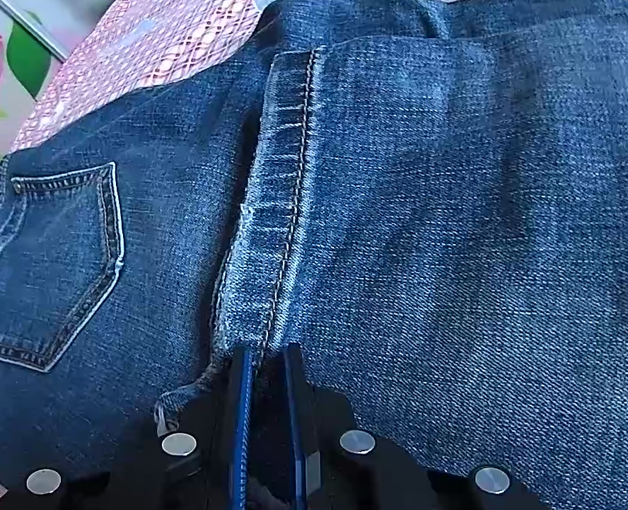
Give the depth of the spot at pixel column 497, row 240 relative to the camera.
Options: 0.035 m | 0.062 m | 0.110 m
0.110 m
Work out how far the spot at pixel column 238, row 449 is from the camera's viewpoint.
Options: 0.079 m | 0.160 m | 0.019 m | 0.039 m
0.079 m
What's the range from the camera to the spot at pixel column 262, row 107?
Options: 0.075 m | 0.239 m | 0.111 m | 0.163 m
0.163 m
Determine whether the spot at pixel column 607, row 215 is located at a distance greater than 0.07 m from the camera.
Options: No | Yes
Yes
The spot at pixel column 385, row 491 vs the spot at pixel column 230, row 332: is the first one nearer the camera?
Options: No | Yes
Yes
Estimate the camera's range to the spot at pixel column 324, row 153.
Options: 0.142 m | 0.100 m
0.142 m
